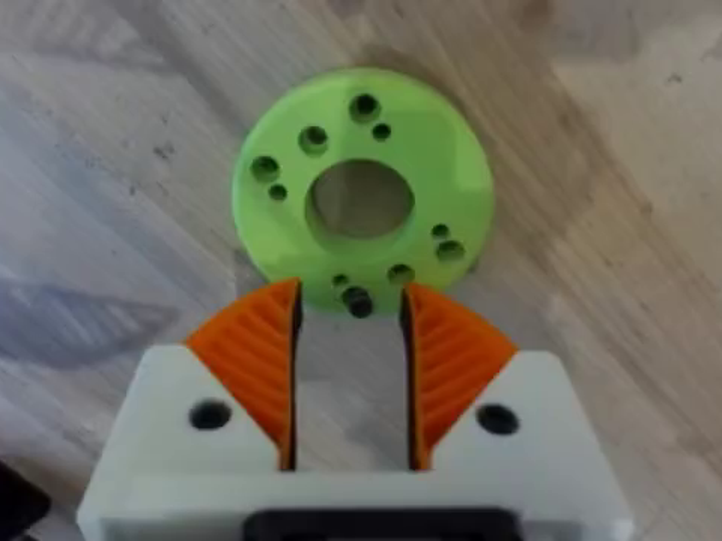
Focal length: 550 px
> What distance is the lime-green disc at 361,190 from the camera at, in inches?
Approx. 7.9 in.
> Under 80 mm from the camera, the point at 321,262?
No.
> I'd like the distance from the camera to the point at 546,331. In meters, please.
Approx. 0.229 m.
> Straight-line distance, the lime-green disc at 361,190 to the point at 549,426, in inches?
Approx. 4.0 in.
